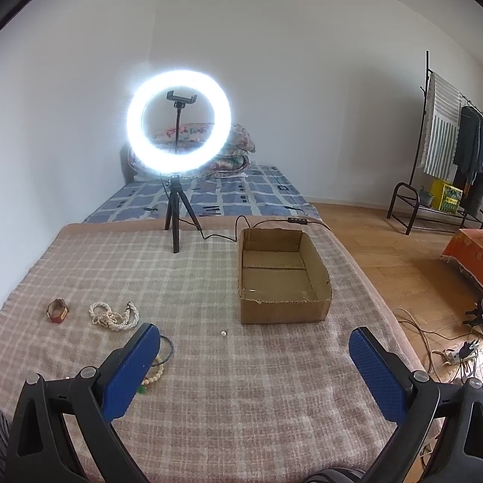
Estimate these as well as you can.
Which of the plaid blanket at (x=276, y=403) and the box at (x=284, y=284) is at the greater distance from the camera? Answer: the box
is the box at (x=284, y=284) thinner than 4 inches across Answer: no
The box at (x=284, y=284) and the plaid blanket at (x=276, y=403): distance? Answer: 10.5 inches
